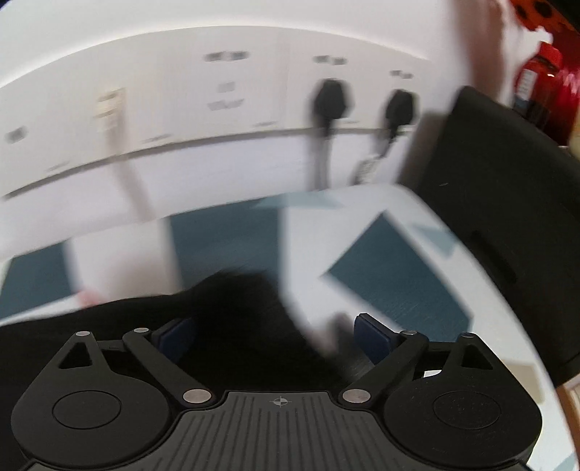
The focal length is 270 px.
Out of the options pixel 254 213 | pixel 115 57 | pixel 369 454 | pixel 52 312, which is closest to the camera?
pixel 369 454

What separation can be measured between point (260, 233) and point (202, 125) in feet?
0.281

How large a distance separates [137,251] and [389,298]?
0.565 ft

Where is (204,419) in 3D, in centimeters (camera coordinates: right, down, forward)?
(-1.5, 3.6, 4.9)

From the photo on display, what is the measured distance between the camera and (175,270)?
0.538ft

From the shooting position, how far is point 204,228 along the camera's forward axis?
19.3 centimetres

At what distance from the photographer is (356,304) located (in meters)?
0.157

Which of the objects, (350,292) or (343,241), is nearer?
(350,292)

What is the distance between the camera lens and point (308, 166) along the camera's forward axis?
219 millimetres

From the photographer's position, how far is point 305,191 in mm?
234

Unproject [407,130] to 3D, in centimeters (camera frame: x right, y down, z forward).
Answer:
(12.6, -11.8, 21.9)

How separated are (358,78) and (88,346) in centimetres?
22.8

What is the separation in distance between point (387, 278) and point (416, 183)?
0.551ft

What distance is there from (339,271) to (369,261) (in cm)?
2.6

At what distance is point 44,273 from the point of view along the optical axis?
0.486ft

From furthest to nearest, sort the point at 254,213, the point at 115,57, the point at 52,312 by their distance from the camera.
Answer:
the point at 254,213 > the point at 52,312 > the point at 115,57

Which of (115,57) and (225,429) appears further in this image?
(115,57)

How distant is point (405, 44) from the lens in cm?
15.3

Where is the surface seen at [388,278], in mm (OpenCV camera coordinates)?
(76, 17, 174)

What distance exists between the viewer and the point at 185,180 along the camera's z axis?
0.619 ft

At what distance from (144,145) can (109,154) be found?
0.026 meters

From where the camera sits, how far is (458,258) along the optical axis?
19.4cm

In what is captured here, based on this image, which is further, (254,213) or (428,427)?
(254,213)
